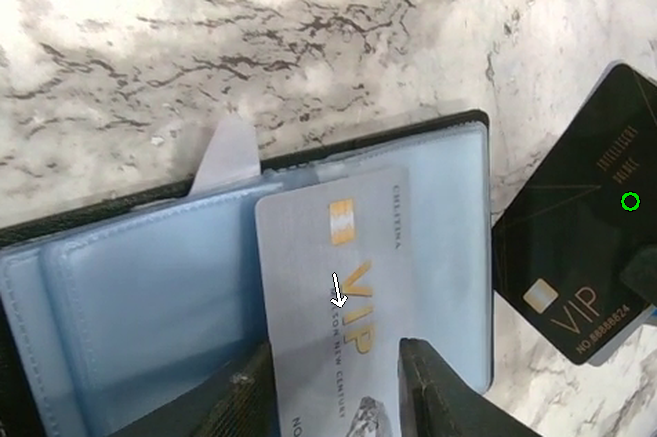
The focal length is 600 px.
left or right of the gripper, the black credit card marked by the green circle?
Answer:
right
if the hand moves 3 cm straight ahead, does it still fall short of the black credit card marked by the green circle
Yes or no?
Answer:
yes
